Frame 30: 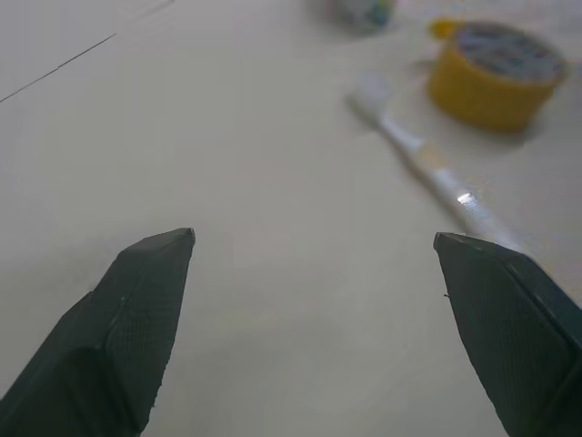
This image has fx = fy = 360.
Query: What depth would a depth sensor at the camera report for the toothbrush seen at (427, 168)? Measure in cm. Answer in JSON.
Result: {"answer_cm": 26.1}
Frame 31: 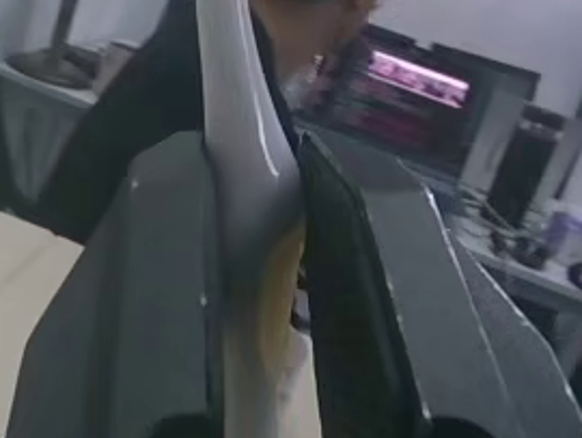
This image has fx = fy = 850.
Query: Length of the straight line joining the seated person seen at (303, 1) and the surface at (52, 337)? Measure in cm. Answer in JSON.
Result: {"answer_cm": 77.2}
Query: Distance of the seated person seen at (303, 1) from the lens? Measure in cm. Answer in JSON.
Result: {"answer_cm": 80.9}
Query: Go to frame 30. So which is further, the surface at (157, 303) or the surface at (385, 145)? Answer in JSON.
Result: {"answer": "surface at (385, 145)"}
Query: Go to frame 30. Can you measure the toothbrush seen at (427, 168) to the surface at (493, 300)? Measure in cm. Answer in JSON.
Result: {"answer_cm": 20.3}
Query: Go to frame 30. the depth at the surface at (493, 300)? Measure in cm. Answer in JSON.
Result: {"answer_cm": 7.4}
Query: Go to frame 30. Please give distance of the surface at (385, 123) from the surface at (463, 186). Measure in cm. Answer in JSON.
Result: {"answer_cm": 7.8}
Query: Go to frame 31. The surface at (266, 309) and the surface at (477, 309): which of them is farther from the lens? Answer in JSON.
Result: {"answer": "surface at (266, 309)"}
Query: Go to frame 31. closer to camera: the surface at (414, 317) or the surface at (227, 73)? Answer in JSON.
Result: {"answer": "surface at (414, 317)"}
